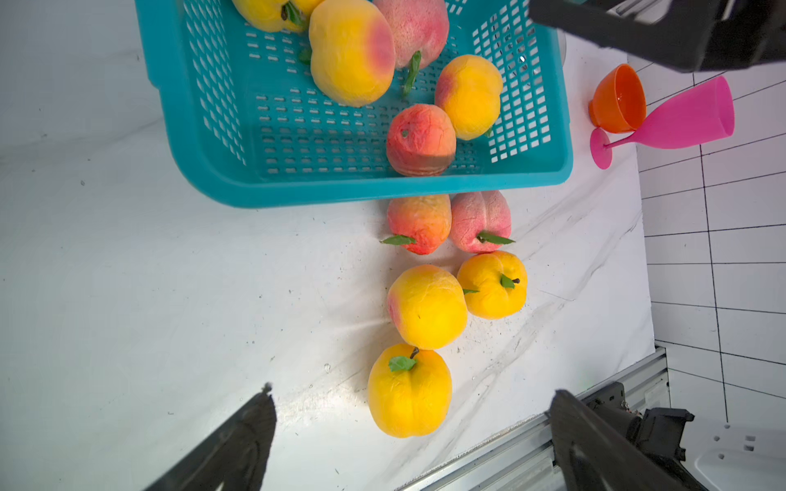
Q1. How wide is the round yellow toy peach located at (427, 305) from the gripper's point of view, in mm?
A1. About 68 millimetres.

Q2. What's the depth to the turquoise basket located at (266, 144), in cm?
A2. About 25.0 centimetres.

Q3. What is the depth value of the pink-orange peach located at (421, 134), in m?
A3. About 0.255 metres.

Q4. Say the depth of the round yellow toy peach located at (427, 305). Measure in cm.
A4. About 24.2 centimetres.

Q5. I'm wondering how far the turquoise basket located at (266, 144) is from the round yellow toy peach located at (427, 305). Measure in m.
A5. About 0.199 metres.

